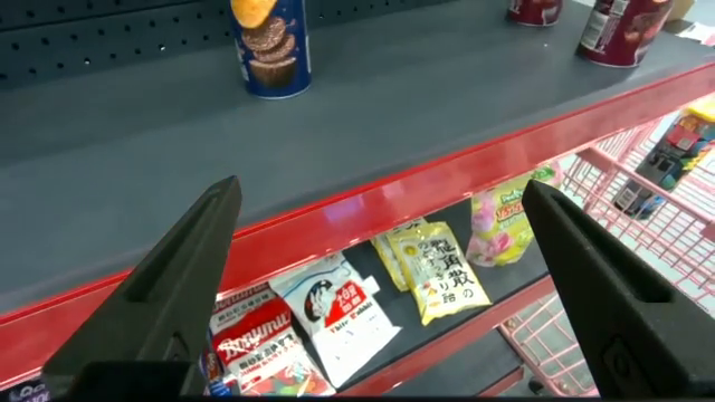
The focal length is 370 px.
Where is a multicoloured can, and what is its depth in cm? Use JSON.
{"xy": [269, 20], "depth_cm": 29.8}
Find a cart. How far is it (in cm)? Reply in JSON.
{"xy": [592, 185], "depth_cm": 67.1}
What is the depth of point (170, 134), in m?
0.307
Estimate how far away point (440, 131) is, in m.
0.291
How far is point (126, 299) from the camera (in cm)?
7.8
